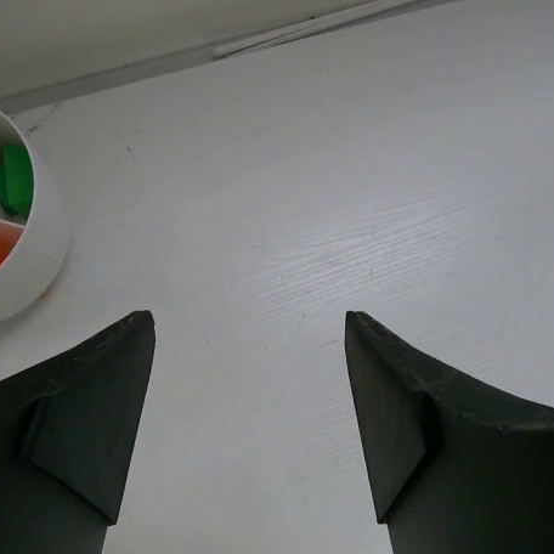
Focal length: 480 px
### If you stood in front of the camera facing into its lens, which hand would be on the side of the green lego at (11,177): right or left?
right

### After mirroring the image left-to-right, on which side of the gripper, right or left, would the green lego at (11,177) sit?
right

